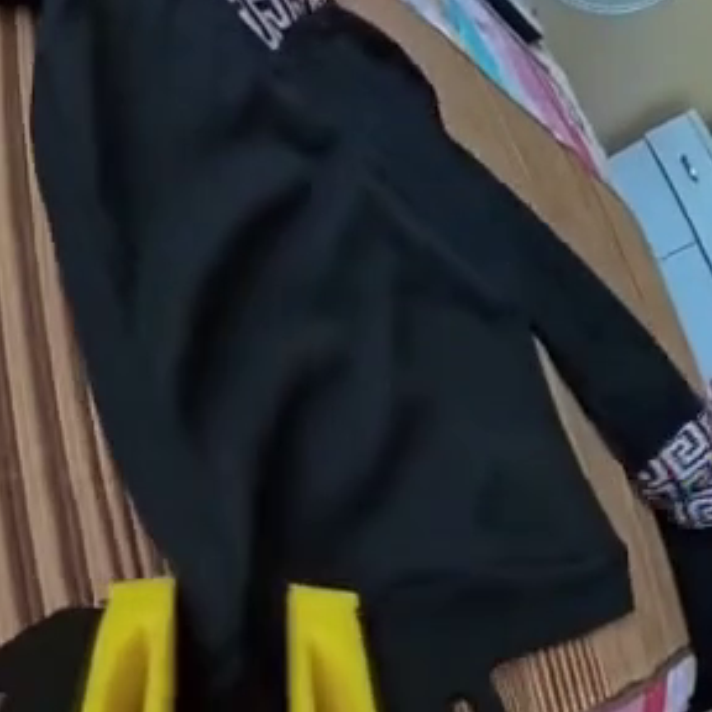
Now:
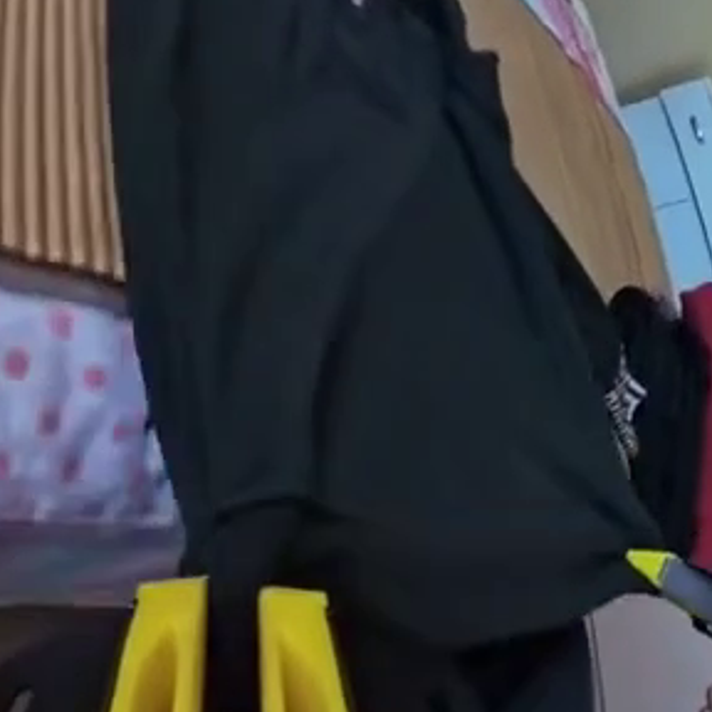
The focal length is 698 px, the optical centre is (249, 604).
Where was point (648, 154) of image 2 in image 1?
[643, 203]
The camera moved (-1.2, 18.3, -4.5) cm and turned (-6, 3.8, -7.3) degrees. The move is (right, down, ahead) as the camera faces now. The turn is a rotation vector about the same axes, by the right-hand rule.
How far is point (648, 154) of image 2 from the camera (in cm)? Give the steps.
In image 1: (643, 203)
Lens distortion: too large to triangulate
Depth ~ 177.9 cm
